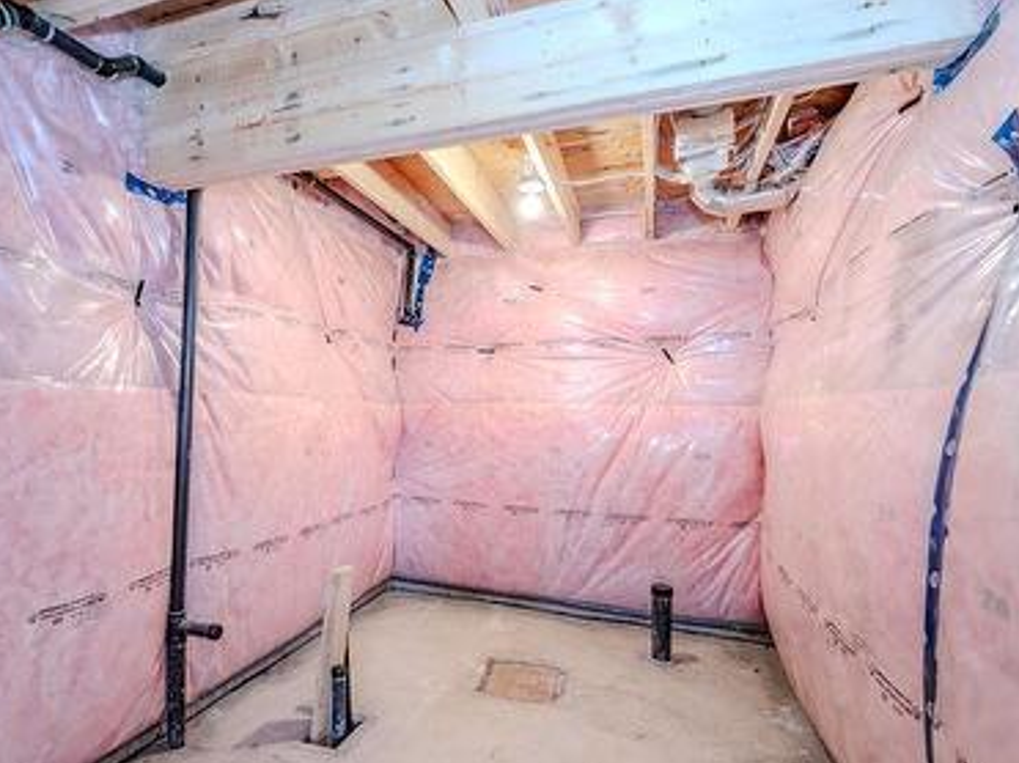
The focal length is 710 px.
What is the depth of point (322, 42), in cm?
225.3
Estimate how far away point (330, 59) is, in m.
2.229
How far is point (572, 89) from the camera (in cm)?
197.9
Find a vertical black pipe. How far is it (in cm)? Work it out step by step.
Position in the image: (182, 470)
Opposite edges: (171, 745), (193, 190)
Apparent size = sqrt((193 - 171)^2 + (745 - 190)^2) = 555 px
Actual size ≈ 201.8 cm
Distance from the camera = focal length * actual size / apparent size = 710 * 201.8 / 555 = 258.2 cm
